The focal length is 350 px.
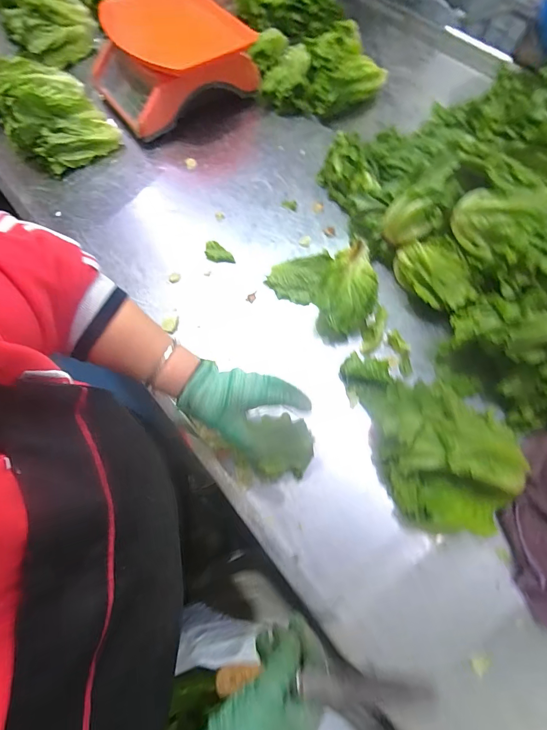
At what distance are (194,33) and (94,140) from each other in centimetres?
40.1

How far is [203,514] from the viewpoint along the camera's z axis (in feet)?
3.961

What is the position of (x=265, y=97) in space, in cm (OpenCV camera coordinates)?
(-1.8, -60.0, 78.7)

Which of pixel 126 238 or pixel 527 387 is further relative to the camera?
pixel 126 238

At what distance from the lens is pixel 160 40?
84.6 cm

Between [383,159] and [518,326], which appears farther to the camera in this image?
[383,159]

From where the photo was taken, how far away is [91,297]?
0.323 metres

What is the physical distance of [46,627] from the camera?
0.182m

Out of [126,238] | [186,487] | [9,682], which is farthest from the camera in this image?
[186,487]

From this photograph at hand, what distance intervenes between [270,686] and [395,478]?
252 millimetres

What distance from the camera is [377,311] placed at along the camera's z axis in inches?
22.04

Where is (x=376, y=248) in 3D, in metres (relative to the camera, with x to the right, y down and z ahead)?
(0.178, -0.201, 0.609)

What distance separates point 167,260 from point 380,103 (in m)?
0.606

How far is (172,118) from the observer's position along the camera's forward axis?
2.413 feet

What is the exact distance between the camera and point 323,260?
577mm

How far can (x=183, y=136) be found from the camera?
29.83 inches

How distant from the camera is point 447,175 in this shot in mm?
517

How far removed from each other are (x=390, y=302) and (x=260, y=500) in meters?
0.386

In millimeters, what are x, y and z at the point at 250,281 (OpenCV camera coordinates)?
(-39, -139, 588)

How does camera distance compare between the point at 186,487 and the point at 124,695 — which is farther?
the point at 186,487

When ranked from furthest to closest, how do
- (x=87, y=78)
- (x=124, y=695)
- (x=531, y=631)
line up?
1. (x=87, y=78)
2. (x=531, y=631)
3. (x=124, y=695)

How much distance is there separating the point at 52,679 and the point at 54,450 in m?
0.116

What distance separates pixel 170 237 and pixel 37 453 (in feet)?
1.746
